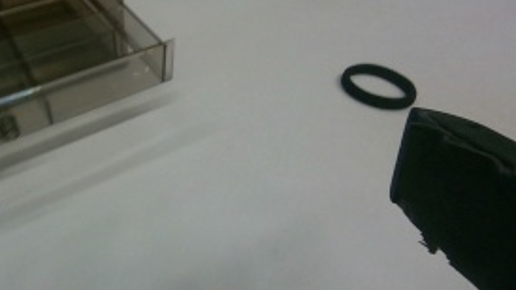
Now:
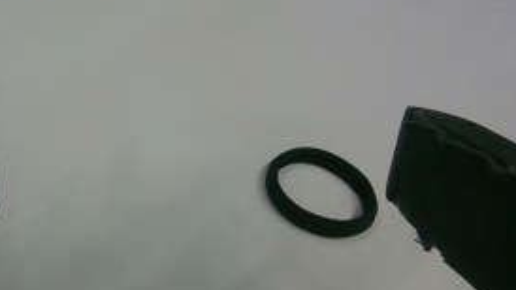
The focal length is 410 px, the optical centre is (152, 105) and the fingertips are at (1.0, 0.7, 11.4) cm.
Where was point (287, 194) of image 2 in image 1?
[354, 85]
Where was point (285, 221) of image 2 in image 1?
[352, 97]
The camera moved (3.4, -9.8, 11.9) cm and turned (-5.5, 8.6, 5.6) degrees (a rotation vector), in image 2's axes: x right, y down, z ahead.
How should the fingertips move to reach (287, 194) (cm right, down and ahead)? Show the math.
Match in image 1: (354, 85)
Lens distortion: small
Corrected for the turn = (354, 85) rotated by (5.5, -8.6, -5.6) degrees = (280, 32)
Disparity in y = 32 − 194 = -162 px
Pixels from centre = 32 − 105 = -73 px
Depth = (focal length × move down − pixels from centre × move ahead) ÷ disparity = (410 × (-9.8) − (-73) × 11.9) ÷ (-162) = (-4018 − (-868.7)) ÷ (-162) = -3149.3 ÷ (-162) = 19.4 cm
Right of the camera = (x − centre x) × depth ÷ focal length = (287 − 152) × 19.4 ÷ 410 = 6.4 cm
Down from the camera = (y − centre y) × depth ÷ focal length = (194 − 105) × 19.4 ÷ 410 = 4.2 cm
From the fingertips = (right, down, depth) − fingertips = (6.4, 4.2, 19.4) − (1.0, 0.7, 11.4) = (5.4, 3.5, 8.0) cm
Between the fingers? no
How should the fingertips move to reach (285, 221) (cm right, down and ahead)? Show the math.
Match in image 1: (352, 97)
Lens distortion: small
Corrected for the turn = (352, 97) rotated by (5.5, -8.6, -5.6) degrees = (278, 43)
Disparity in y = 43 − 221 = -178 px
Pixels from centre = 43 − 105 = -62 px
Depth = (focal length × move down − pixels from centre × move ahead) ÷ disparity = (410 × (-9.8) − (-62) × 11.9) ÷ (-178) = (-4018 − (-737.8)) ÷ (-178) = -3280.2 ÷ (-178) = 18.4 cm
Right of the camera = (x − centre x) × depth ÷ focal length = (285 − 152) × 18.4 ÷ 410 = 6.0 cm
Down from the camera = (y − centre y) × depth ÷ focal length = (221 − 105) × 18.4 ÷ 410 = 5.2 cm
From the fingertips = (right, down, depth) − fingertips = (6.0, 5.2, 18.4) − (1.0, 0.7, 11.4) = (5.0, 4.5, 7.0) cm
Between the fingers? no
